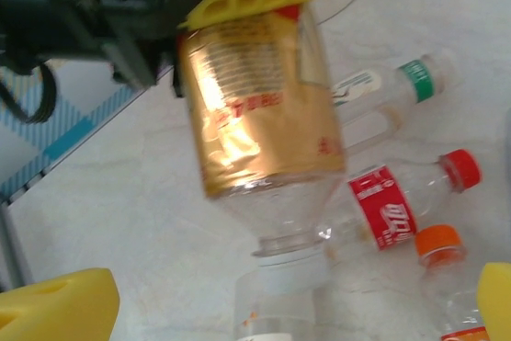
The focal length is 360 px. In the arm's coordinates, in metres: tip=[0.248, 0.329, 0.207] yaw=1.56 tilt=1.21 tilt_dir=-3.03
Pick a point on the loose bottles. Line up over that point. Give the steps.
Loose bottles: at (394, 207)
Where the gripper would land: below the image
Gap right in the image ≈ 0.029 m
Gap up in the image ≈ 0.099 m
Image right, in the arm's axes = (cos(yaw), sin(yaw)) = (cos(1.56), sin(1.56)) = (0.011, 1.000)
Image up, in the arm's axes = (-sin(yaw), cos(yaw)) = (-1.000, 0.011)
Move = gap right × image right + gap up × image up = 0.029 × (0.011, 1.000) + 0.099 × (-1.000, 0.011) = (-0.099, 0.030) m
Target = tip + move = (0.248, 0.329) + (-0.099, 0.030) = (0.149, 0.359) m
Distance to move = √((-0.099)² + 0.030²) = 0.103 m
Already lined up (within 0.02 m)? 0.103 ≥ 0.02, so no
